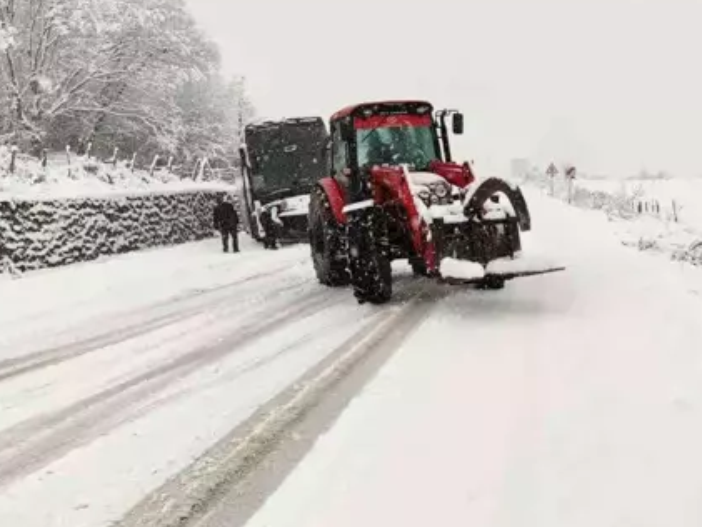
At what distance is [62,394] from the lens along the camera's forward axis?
197 inches

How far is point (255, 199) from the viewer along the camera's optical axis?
1835cm

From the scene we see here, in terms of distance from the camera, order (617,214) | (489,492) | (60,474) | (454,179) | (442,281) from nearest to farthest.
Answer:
(489,492) → (60,474) → (442,281) → (454,179) → (617,214)

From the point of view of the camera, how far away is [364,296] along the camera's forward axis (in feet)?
27.0

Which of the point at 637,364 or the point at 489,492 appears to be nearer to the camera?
the point at 489,492

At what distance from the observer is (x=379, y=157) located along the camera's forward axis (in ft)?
29.3

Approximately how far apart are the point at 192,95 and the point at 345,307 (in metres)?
25.3

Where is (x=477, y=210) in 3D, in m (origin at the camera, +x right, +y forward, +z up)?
(1.35, 7.37, 0.56)

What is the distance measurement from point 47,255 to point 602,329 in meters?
11.1

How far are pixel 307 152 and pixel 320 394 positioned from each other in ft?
46.9

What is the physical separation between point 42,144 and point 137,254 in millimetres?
9593

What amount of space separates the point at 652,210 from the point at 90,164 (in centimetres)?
1954

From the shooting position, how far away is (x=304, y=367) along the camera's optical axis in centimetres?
539

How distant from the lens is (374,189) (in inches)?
339

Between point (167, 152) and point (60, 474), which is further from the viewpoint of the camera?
point (167, 152)

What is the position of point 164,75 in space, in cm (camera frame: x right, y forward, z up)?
(-715, 2689, 722)

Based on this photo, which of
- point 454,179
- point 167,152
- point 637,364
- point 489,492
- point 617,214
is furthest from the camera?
point 167,152

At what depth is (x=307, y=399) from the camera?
4523mm

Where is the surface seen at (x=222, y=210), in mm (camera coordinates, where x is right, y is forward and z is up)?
(-3178, 17543, 1319)

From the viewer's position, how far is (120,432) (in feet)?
13.4

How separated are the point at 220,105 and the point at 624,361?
96.9ft

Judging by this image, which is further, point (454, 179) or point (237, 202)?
point (237, 202)

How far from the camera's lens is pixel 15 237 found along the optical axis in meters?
12.9
